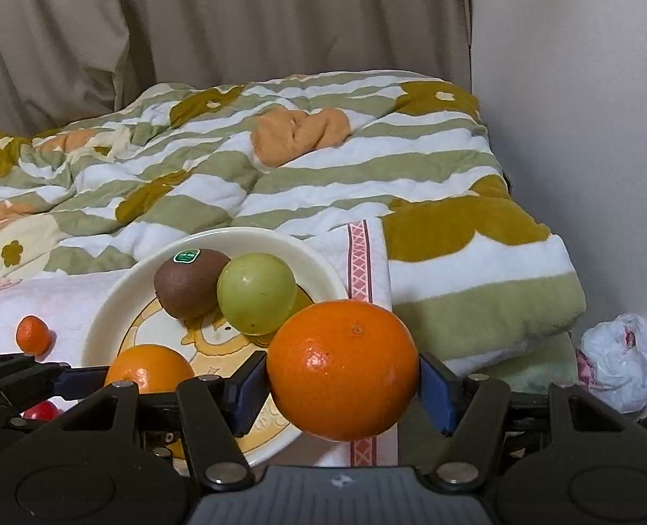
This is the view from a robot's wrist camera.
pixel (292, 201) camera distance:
70.9 cm
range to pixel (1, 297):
35.6 cm
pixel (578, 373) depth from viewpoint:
51.3 cm
